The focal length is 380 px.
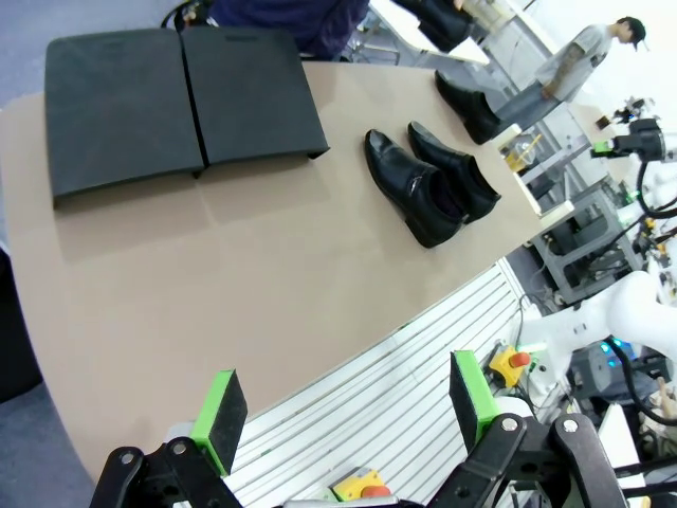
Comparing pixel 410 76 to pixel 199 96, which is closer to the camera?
pixel 199 96

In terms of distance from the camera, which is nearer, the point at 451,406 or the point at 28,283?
the point at 28,283

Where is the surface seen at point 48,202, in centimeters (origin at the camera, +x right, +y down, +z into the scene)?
(-40.5, -7.9, 41.7)

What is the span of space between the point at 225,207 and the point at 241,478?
0.430 meters

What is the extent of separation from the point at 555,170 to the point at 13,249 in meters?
2.943

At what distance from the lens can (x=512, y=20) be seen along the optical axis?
311.0cm

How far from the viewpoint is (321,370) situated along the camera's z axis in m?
0.532

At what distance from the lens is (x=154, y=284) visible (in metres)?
0.462

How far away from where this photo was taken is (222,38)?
53.6 cm

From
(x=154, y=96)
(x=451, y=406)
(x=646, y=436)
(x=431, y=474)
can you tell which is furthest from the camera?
(x=646, y=436)

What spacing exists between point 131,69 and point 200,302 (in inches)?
13.76

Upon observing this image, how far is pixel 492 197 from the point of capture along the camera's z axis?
2.526ft

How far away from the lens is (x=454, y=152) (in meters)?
0.796

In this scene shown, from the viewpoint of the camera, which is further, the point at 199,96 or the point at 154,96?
the point at 199,96

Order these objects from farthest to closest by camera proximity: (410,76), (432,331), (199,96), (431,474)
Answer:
(410,76) → (432,331) → (431,474) → (199,96)

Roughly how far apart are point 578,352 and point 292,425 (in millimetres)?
1920

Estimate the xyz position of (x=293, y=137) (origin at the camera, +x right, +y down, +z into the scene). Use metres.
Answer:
(-0.077, -0.196, 0.591)

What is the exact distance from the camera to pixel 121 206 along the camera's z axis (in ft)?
1.557

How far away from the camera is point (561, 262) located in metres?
2.379

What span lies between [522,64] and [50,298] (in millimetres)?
4220

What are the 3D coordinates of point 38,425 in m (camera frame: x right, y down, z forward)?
(-0.978, 0.536, 0.876)

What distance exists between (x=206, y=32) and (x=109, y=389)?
1.788ft

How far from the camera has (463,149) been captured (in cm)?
97.1
